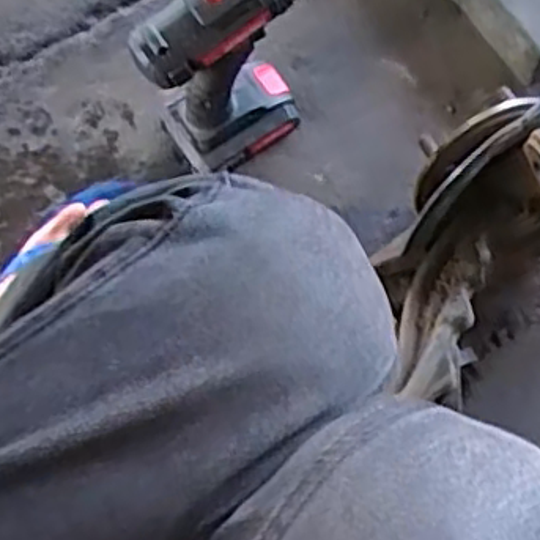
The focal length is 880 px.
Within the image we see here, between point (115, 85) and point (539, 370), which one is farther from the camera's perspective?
point (115, 85)

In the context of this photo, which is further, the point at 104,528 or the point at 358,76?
the point at 358,76

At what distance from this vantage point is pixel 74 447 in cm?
28.7

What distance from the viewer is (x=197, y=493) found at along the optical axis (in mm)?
294

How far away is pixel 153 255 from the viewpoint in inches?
12.57

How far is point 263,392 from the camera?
0.970 ft

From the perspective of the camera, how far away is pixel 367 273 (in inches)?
12.94

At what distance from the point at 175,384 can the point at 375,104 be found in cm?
56.5

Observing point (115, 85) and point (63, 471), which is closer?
point (63, 471)

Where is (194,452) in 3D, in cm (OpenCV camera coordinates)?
(-2.4, 6.0, 29.2)

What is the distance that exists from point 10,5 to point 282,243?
2.124ft

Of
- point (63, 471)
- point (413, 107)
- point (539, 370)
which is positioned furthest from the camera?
point (413, 107)

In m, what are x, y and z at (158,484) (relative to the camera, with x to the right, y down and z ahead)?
(-0.036, 0.070, 0.292)

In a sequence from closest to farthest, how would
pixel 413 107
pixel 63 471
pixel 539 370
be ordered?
1. pixel 63 471
2. pixel 539 370
3. pixel 413 107

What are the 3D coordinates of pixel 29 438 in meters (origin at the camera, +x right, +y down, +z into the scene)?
(-0.078, 0.054, 0.293)

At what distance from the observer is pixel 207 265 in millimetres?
313

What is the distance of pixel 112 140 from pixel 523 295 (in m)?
0.391

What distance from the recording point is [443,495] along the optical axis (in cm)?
25.6

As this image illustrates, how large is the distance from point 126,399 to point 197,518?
0.155 feet

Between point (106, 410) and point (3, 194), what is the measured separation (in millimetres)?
559

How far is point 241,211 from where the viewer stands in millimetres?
328

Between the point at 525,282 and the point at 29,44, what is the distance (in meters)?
0.508

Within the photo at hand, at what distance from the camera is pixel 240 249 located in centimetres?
31.4
